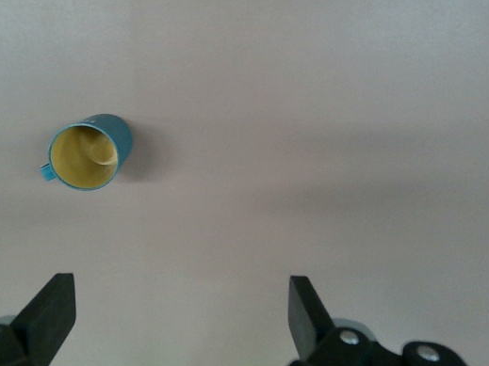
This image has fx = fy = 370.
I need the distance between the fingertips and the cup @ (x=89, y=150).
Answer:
about 0.386 metres
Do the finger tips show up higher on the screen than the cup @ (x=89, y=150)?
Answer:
no
